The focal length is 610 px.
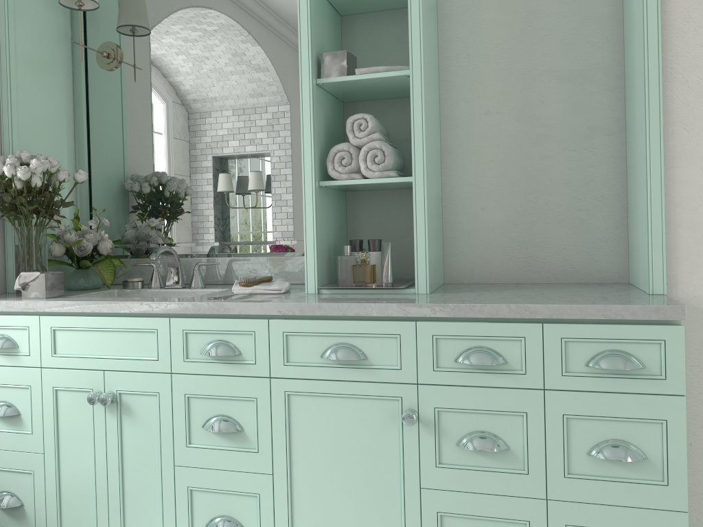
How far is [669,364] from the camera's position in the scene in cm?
183

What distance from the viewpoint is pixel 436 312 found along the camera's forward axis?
2015mm

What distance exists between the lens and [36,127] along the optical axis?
2988mm

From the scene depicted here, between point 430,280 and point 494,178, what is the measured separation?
63cm

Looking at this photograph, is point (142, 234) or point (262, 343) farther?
point (142, 234)

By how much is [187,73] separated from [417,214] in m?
1.50

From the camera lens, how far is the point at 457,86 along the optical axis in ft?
8.86

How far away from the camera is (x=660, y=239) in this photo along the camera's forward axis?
2.09 metres

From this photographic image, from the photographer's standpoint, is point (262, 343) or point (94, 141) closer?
point (262, 343)

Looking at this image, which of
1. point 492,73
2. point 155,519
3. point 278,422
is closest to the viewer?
point 278,422

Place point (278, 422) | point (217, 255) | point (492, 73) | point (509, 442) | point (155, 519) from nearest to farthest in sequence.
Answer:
point (509, 442) < point (278, 422) < point (155, 519) < point (492, 73) < point (217, 255)

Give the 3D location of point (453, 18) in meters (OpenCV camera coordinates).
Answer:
(0.45, -0.98, 2.70)

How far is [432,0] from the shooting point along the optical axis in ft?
8.50

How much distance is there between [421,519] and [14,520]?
5.63ft

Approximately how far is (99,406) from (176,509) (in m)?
0.50

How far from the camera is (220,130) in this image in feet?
9.90

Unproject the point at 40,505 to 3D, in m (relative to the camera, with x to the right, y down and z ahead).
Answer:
(-1.26, 1.09, 2.48)

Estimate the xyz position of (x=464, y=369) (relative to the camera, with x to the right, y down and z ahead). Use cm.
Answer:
(37, 43, 200)

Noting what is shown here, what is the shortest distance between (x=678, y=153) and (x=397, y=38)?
130 centimetres

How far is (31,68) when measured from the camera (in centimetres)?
297

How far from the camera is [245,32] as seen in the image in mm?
2973

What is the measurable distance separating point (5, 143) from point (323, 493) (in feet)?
7.01

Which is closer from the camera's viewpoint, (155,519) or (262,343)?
(262,343)
